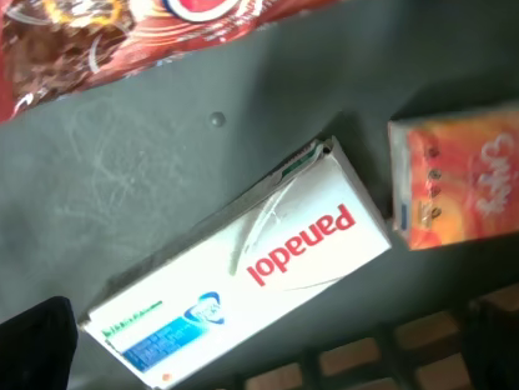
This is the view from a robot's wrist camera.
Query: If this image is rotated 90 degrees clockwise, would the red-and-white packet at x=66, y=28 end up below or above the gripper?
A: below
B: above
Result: B
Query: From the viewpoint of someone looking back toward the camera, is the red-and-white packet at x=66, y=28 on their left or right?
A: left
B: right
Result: B
